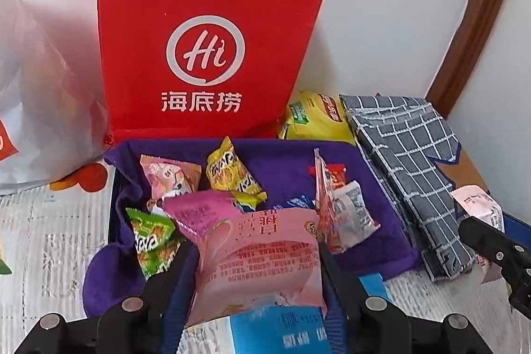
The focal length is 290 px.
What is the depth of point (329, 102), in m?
0.467
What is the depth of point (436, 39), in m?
0.490
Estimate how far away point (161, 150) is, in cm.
34.8
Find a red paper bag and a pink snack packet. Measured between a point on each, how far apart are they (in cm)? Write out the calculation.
Red paper bag: pixel (207, 26), depth ~ 25.9 cm
Pink snack packet: pixel (259, 259), depth ~ 10.2 cm
Gap across the image ~ 18.7 cm
Depth gap = 25.9 - 10.2 = 15.7 cm
Total distance = sqrt(gap across the image**2 + depth gap**2) = sqrt(18.7**2 + 15.7**2) = 24.4 cm
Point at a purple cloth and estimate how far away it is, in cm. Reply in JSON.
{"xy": [280, 164], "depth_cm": 39.7}
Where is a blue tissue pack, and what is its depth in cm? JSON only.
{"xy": [282, 352], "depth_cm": 18.5}
